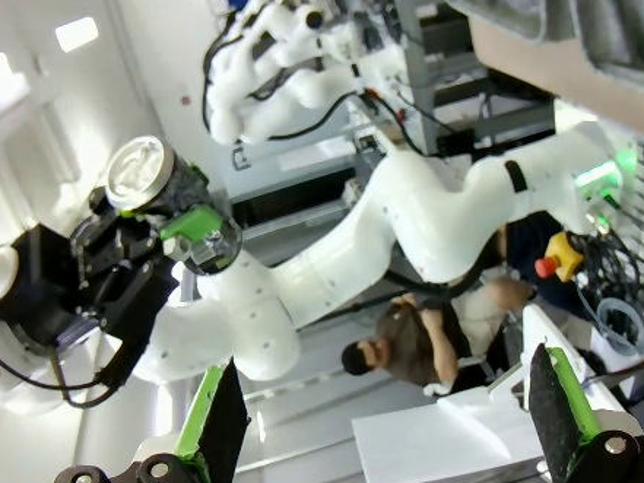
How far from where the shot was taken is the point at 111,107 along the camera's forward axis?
4.111 m

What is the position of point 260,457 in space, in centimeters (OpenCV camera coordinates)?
(-42.2, 144.1, 335.4)

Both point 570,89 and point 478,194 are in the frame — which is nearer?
point 570,89

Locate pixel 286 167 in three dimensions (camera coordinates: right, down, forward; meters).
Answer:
(-0.359, -0.751, 5.354)

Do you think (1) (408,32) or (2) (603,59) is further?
(1) (408,32)

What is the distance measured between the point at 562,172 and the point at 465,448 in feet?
1.739

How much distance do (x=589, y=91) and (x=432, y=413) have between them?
841 millimetres

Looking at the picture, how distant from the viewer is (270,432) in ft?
11.479

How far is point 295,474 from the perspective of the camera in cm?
322.2

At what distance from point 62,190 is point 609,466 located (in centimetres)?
314.0

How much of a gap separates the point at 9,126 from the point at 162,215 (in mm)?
2540

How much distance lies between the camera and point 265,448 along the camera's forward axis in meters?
3.404

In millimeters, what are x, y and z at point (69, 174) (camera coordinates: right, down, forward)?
(-1506, -390, 2916)

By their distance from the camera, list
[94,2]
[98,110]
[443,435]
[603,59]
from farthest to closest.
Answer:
[94,2]
[98,110]
[443,435]
[603,59]

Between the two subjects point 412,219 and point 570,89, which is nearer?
point 570,89

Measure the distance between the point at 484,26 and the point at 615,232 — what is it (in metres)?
0.423

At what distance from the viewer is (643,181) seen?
735mm

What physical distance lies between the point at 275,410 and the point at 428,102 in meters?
2.573

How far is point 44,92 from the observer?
9.540 feet

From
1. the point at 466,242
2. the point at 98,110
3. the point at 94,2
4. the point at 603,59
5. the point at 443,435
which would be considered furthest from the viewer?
the point at 94,2

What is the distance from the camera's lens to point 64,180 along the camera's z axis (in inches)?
113.11

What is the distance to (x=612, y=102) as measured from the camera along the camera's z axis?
557 millimetres

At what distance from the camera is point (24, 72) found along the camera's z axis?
8.812 feet
